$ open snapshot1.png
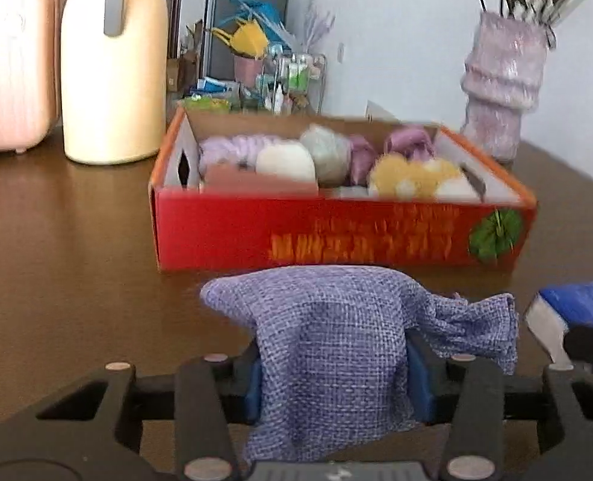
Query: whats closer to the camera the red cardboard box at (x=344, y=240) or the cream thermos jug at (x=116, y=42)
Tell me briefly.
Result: Closer: the red cardboard box
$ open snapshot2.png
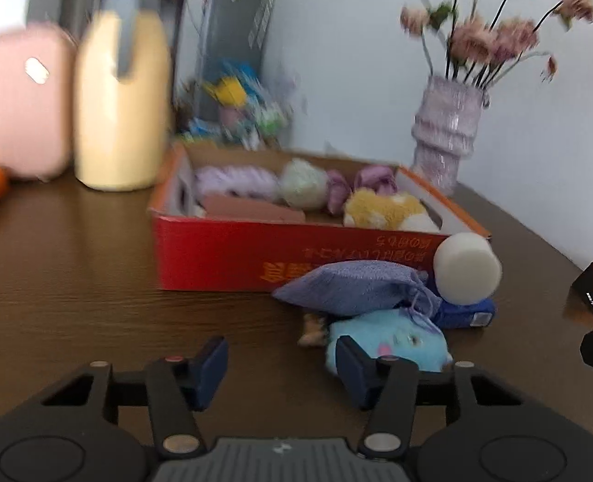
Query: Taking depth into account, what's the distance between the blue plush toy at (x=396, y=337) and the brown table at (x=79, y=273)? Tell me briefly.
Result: approx 0.268 m
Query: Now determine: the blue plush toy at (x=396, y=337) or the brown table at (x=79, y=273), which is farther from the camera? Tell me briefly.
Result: The brown table, I'd say.
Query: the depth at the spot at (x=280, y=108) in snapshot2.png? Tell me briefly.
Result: Somewhere near 2.027 m.
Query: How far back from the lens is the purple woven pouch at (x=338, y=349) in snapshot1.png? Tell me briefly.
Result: About 0.133 m.
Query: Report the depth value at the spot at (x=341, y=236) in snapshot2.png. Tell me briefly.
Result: Roughly 0.276 m.
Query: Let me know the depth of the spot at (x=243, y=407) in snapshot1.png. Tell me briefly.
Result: 0.095 m, roughly.
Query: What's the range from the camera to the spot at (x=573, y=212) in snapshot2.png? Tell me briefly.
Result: Roughly 0.527 m.
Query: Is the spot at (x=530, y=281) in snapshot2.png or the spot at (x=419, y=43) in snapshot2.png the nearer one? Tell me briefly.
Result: The spot at (x=530, y=281) in snapshot2.png is nearer.
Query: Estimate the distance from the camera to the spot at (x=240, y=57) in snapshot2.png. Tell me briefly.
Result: The depth is 2.681 m.
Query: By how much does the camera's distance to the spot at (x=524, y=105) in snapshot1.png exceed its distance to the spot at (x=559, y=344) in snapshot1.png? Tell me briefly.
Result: About 0.438 m further away.
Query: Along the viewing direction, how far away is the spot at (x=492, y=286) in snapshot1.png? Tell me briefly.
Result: Approximately 0.361 m.
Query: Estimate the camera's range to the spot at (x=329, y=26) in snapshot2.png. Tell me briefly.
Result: It's 1.555 m away.
